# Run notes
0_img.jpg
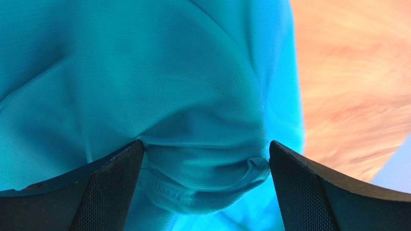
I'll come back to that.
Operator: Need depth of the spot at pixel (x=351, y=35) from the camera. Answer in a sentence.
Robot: Its depth is about 8.0 in.
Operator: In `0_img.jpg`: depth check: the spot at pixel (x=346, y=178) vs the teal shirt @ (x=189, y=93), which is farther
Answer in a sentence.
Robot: The teal shirt @ (x=189, y=93) is the farther one.
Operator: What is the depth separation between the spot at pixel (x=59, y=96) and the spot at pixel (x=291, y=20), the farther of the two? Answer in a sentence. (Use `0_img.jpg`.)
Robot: That's about 1.5 in.
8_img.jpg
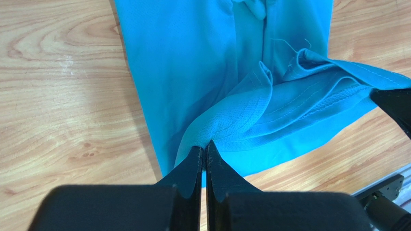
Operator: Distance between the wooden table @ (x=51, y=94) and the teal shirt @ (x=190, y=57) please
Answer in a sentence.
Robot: It comes to 4.9 in.
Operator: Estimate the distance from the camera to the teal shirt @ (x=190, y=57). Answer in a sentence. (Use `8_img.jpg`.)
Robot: I'd estimate 8.3 in.
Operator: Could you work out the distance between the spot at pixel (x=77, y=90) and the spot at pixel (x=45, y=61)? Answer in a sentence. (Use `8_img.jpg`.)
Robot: I get 1.2 in.
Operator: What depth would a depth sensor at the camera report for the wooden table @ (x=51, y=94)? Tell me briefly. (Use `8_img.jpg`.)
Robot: Looks like 7.2 in.
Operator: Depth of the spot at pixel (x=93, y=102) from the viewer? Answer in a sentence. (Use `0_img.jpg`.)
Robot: That's 4.7 in.
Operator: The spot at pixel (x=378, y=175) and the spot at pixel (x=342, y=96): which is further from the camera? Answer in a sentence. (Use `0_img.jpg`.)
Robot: It's the spot at pixel (x=378, y=175).
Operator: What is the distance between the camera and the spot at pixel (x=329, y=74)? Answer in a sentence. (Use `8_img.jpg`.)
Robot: It's about 7.3 in away.
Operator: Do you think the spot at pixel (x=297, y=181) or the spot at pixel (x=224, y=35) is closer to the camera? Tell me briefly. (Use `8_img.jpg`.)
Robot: the spot at pixel (x=224, y=35)
